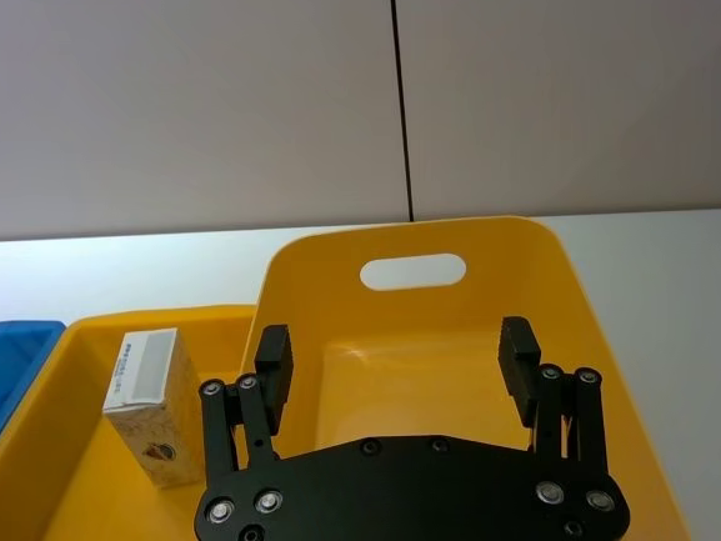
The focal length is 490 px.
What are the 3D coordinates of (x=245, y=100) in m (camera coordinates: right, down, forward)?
(-0.111, -0.164, 0.479)

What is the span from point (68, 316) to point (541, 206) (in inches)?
20.48

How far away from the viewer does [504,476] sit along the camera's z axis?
10.8cm

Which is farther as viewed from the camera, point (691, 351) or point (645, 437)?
point (691, 351)

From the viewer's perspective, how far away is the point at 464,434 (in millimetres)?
361

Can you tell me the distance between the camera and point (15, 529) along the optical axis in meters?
0.318

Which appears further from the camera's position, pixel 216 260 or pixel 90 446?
pixel 216 260

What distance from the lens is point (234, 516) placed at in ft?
0.346

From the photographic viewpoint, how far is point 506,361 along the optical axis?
173 millimetres

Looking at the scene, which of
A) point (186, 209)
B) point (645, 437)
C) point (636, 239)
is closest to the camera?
point (645, 437)

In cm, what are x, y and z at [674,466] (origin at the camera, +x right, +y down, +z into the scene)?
(21.7, 13.6, 32.8)

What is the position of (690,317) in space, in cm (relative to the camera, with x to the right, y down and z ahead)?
(29.1, 4.2, 42.1)

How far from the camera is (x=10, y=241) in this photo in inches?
24.93

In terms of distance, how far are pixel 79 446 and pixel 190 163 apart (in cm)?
29.9

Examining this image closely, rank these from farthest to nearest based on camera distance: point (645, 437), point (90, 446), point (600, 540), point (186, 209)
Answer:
point (186, 209), point (90, 446), point (645, 437), point (600, 540)

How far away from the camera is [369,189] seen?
21.36 inches

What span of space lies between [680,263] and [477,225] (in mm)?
256

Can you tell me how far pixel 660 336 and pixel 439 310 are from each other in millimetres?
192

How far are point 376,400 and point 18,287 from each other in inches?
17.39

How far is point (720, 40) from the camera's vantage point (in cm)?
40.4

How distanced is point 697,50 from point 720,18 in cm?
2.6

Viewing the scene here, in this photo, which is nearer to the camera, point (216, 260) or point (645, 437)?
point (645, 437)

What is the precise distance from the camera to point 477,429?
362 millimetres
